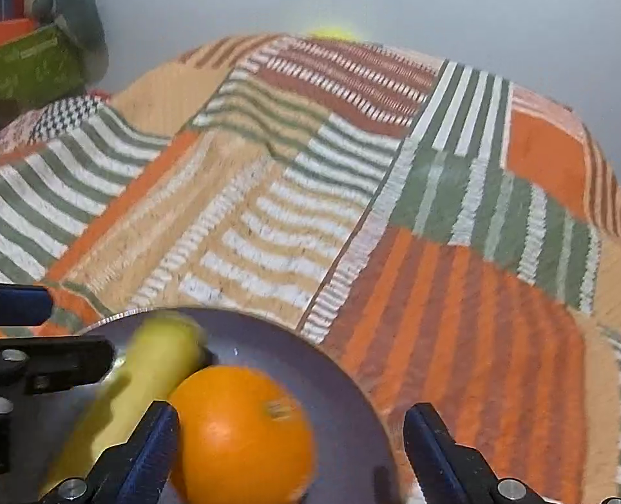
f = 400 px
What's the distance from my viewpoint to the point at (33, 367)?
3.7 inches

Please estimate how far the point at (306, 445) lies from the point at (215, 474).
1.4 inches

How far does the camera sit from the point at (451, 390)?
7.5 inches

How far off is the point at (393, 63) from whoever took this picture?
18.6 inches

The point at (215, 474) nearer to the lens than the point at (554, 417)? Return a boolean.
true

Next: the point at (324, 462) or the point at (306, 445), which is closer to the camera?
the point at (306, 445)

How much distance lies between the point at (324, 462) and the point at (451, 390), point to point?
3.2 inches

